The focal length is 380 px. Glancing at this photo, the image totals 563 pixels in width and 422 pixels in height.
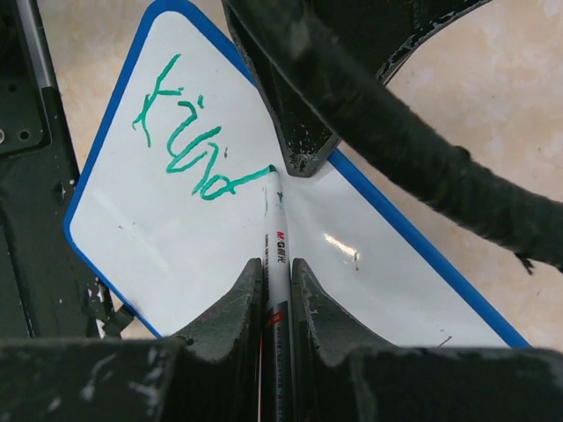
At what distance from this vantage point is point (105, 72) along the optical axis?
12.75 inches

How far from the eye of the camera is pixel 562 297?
333mm

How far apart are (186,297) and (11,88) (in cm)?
22.9

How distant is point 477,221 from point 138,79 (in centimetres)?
19.5

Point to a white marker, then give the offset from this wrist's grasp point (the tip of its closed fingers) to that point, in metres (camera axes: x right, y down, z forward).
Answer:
(277, 237), offset (-0.001, -0.011, -0.003)

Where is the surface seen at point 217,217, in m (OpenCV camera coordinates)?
(-0.036, 0.004, 0.216)

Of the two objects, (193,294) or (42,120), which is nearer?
(193,294)

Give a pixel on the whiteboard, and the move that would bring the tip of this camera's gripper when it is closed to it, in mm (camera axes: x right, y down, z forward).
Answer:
[182,246], offset (-61, 1, 89)

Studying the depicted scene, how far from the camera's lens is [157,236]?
0.245 metres

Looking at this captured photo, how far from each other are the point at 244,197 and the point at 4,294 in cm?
23.9

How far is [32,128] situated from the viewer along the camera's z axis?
0.311 metres

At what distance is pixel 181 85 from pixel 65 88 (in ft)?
0.622

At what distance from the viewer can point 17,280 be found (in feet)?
1.015

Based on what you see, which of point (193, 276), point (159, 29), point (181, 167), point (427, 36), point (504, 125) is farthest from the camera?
point (504, 125)

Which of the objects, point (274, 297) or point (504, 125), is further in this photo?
point (504, 125)

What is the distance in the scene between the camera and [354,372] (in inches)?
1.27

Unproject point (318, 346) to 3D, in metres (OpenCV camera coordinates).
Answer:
(0.006, 0.024, 0.066)

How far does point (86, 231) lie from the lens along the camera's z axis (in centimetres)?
27.7

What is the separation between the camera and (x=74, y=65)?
1.062 feet
